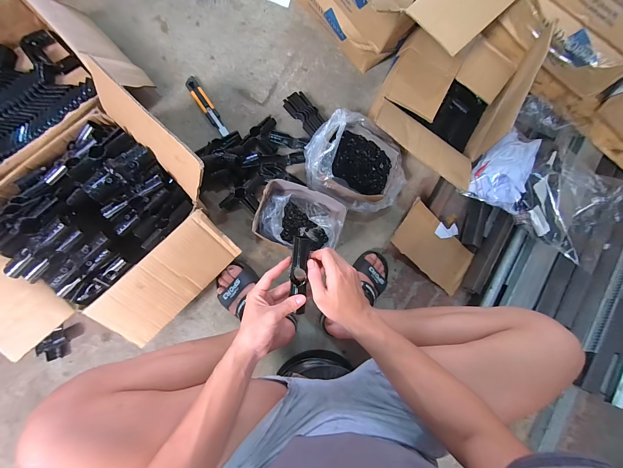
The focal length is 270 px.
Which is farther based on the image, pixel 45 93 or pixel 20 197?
pixel 45 93

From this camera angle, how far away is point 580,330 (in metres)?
0.76

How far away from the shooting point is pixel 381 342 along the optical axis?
0.42 m

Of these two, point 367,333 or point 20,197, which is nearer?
point 367,333

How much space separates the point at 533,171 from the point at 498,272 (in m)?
0.28

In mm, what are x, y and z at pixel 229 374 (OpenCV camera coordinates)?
(-119, 205, 394)

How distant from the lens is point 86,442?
0.33m

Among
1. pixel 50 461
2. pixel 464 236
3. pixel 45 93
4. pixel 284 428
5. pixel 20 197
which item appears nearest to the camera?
pixel 50 461

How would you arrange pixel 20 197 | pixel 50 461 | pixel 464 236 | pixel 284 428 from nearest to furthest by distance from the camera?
pixel 50 461 → pixel 284 428 → pixel 20 197 → pixel 464 236

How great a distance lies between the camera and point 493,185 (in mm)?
714

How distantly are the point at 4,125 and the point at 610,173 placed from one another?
1588mm

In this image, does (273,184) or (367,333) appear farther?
(273,184)

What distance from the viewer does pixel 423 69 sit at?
26.60 inches

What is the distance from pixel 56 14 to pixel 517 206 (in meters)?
1.18

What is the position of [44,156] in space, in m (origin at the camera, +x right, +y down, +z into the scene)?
(-0.545, -0.159, 0.550)

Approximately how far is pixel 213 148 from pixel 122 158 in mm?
199

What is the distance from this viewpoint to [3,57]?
614mm

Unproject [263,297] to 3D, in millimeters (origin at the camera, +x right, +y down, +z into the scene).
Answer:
(-81, 107, 454)

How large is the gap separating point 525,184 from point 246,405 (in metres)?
0.81

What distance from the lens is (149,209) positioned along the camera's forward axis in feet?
1.79

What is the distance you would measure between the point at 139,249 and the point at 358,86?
0.71m

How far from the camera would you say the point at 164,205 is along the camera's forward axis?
1.823ft

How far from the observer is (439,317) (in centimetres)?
53.2
